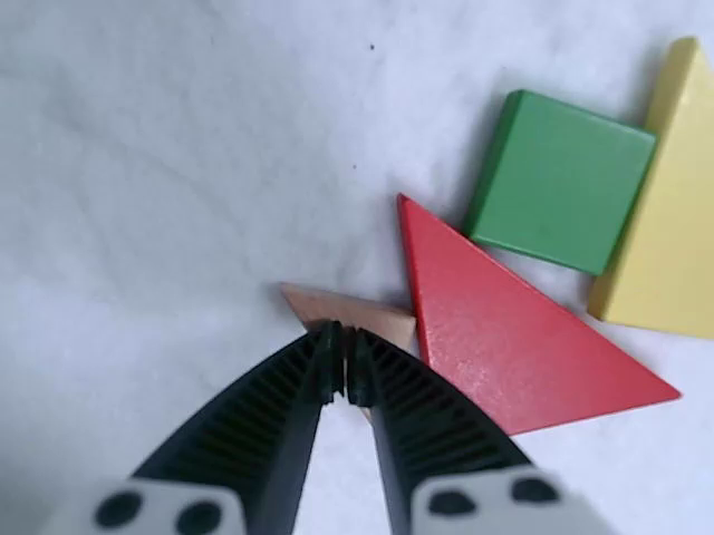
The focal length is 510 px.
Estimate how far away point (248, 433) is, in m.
0.09
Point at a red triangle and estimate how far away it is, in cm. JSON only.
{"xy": [502, 323], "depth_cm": 12.5}
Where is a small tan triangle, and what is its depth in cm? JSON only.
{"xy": [357, 313], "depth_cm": 12.3}
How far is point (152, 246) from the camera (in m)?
0.12
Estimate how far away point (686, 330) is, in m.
0.13
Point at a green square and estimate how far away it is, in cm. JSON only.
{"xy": [558, 180], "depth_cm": 11.4}
